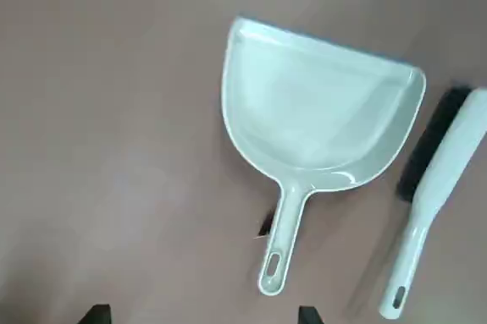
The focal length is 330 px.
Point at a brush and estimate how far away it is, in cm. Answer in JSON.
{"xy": [462, 119], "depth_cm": 35.5}
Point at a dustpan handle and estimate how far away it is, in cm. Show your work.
Position in the image: (293, 200)
Opposite edges: (267, 294), (296, 186)
Size in pixels = sqrt((296 - 267)^2 + (294 - 186)^2) = 112 px
True size ≈ 13.0 cm
Distance = focal length * true size / size in pixels = 330 * 13.0 / 112 = 38.3 cm
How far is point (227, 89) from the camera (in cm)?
39.1
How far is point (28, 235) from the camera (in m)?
0.47
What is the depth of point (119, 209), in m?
0.45
